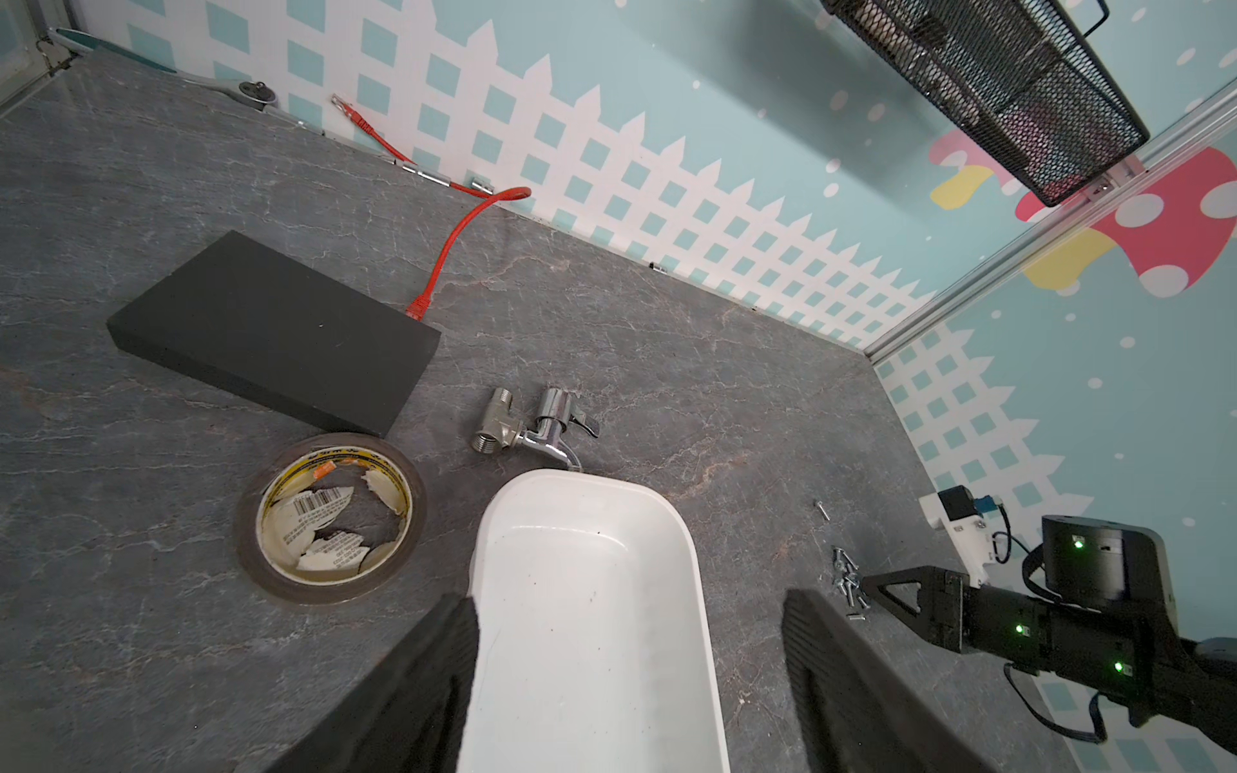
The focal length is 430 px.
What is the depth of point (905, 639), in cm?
49.2
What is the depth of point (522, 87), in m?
0.473
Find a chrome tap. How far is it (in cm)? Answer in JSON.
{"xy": [500, 433], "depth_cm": 34.4}
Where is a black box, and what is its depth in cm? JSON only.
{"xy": [251, 323], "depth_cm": 28.9}
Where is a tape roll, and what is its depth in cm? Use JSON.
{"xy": [272, 562], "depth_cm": 23.6}
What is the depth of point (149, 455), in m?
0.248
